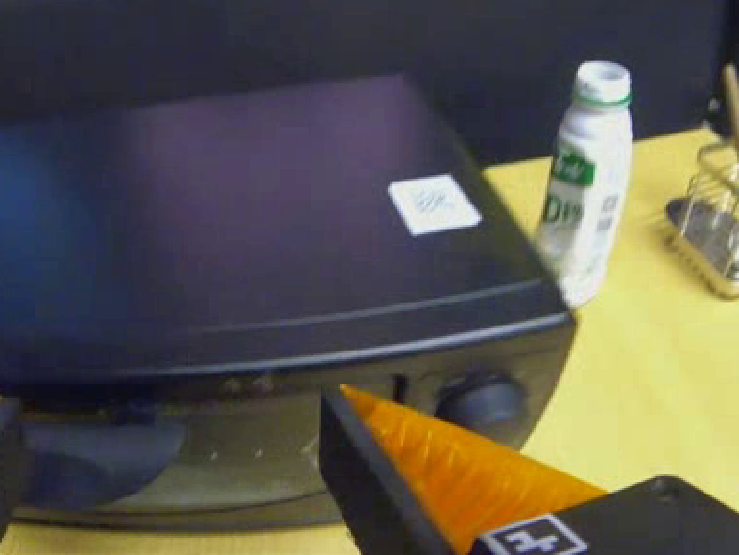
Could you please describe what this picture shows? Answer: A dark oven-like appliance with a white paper square on top stands on a yellow surface, with a white and green bottle and a small wire rack to its right and a black and orange gripper in the foreground.
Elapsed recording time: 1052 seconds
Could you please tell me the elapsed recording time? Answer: 1052 seconds
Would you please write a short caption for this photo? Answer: A black appliance with a knob sits on a yellow surface beside a white bottle, seen from a gripper's camera.
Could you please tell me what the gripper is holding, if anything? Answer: The gripper does not appear to be holding anything.
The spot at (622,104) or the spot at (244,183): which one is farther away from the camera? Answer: The spot at (622,104).
